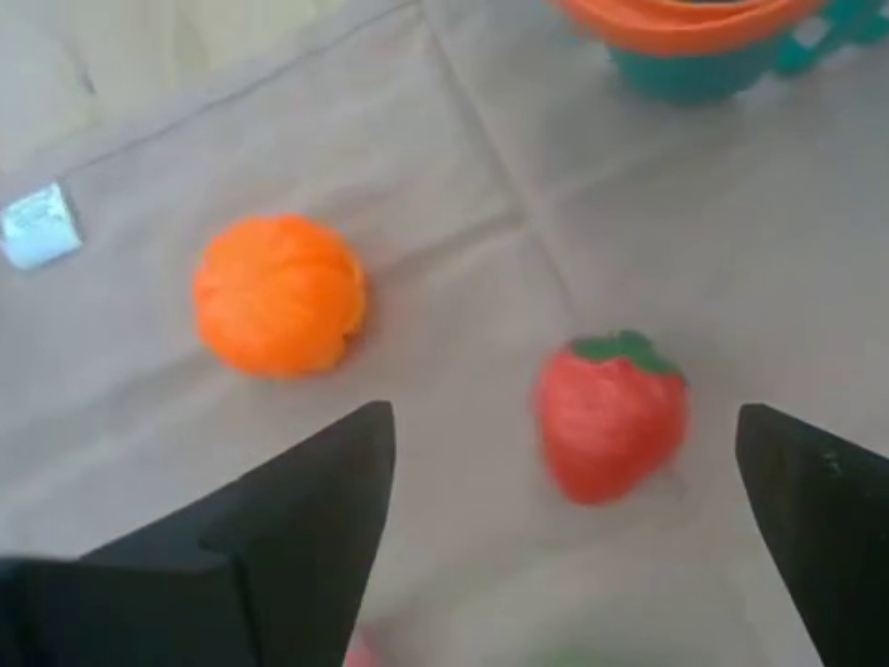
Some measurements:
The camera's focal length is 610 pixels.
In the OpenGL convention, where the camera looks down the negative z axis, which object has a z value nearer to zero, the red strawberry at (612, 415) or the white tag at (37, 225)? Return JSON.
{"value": "the red strawberry"}
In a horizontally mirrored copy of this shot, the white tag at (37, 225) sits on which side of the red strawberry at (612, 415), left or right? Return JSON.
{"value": "right"}
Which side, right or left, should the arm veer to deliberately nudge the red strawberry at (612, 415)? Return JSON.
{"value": "right"}
